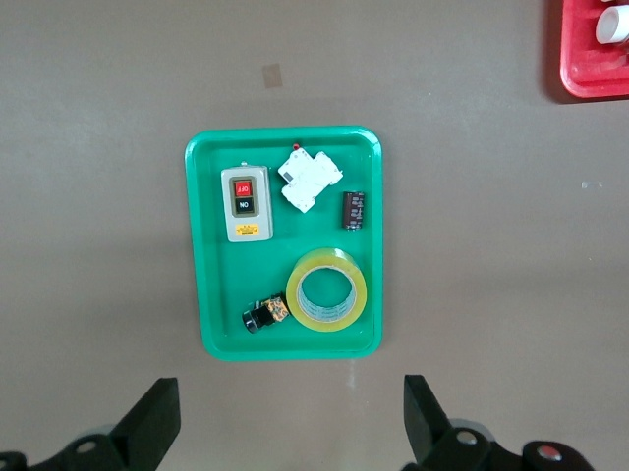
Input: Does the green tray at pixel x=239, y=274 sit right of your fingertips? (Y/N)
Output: N
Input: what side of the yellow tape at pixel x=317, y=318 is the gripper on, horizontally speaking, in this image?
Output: Left
